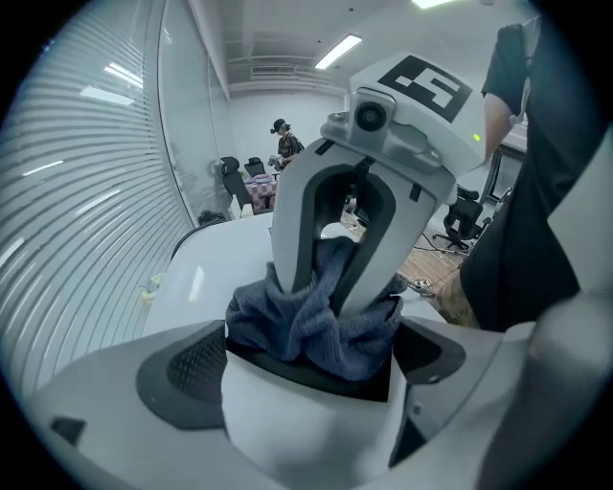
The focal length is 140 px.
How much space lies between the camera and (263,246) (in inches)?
8.13

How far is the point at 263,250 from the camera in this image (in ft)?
0.655

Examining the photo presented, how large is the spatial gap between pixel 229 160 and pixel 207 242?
157.8 centimetres

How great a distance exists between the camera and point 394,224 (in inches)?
3.45

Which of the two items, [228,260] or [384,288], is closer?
[384,288]

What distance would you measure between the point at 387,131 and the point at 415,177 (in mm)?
41

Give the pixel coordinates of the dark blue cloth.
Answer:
[315, 335]

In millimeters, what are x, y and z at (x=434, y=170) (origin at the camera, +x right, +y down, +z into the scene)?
(98, -58, 84)

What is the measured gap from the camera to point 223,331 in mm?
73

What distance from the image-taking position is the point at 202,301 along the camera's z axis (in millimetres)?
128

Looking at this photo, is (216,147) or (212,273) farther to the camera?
(216,147)

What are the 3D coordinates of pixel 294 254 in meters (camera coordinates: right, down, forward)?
(-0.008, 0.006, 0.088)

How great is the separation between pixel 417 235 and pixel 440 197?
0.039 m

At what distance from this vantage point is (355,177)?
0.345 feet

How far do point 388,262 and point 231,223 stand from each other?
286 mm

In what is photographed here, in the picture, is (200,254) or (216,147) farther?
(216,147)

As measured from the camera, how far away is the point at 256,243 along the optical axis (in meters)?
0.213

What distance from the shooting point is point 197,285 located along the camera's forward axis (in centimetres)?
14.5
